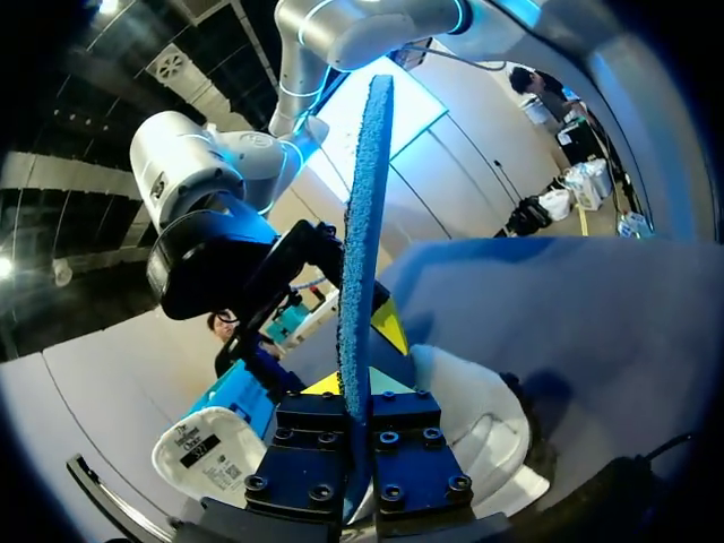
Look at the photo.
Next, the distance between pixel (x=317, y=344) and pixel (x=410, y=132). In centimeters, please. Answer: Looks like 135.1 cm.
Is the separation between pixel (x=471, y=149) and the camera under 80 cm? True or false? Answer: False
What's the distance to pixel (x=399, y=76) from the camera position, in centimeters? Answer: The camera is 108.5 cm from pixel (x=399, y=76).
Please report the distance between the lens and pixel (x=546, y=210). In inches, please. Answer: 60.8 in.
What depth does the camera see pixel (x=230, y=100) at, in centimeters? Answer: Somewhere near 340.2 cm.
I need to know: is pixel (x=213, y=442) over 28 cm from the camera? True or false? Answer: False
